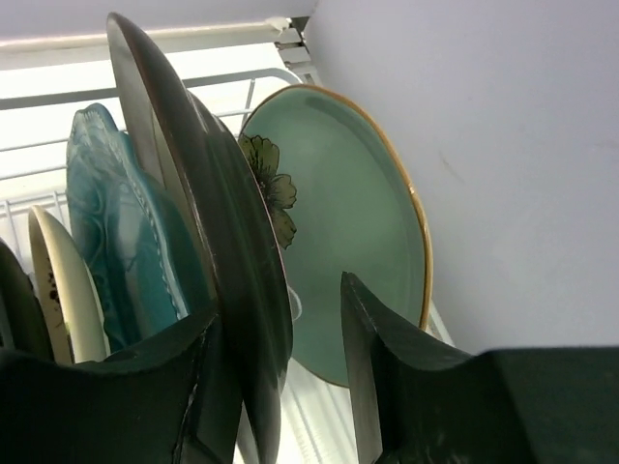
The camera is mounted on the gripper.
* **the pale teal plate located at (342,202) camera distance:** 0.234 m.
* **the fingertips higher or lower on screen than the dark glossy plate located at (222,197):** Lower.
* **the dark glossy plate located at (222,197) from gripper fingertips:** 0.054 m.
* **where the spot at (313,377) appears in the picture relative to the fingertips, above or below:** Below.
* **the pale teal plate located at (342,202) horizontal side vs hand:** Right.
